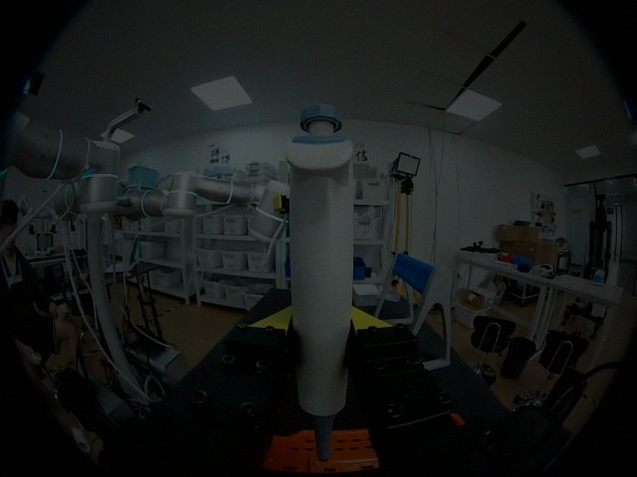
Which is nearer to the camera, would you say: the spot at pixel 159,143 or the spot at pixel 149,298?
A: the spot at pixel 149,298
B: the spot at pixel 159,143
A

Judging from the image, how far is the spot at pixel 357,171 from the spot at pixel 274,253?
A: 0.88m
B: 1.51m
B

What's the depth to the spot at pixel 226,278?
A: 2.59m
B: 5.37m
A

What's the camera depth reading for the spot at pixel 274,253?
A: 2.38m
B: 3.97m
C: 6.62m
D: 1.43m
A

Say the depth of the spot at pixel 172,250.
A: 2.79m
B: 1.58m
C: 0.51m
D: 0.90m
A

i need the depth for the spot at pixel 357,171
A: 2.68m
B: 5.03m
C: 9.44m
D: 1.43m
A

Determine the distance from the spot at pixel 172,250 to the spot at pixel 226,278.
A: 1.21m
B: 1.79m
A

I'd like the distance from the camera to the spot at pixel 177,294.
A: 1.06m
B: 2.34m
B

